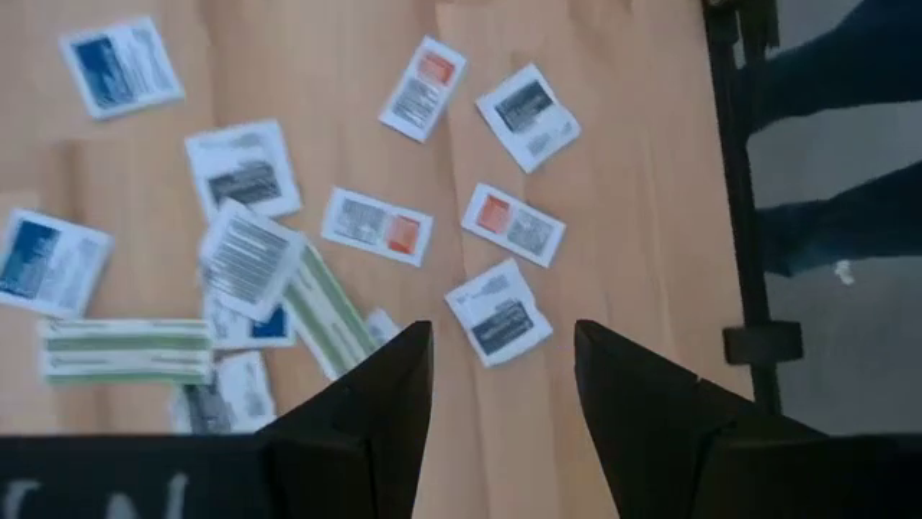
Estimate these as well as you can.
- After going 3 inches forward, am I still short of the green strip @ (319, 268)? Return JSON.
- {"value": true}
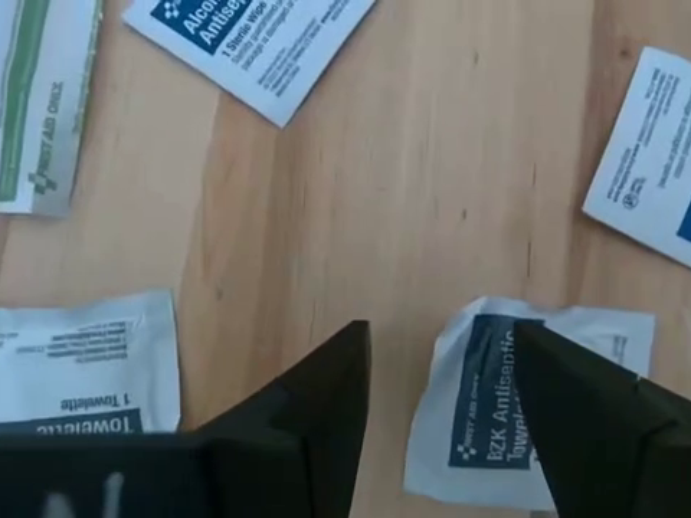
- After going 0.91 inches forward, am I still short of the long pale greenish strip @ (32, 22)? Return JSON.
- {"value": true}
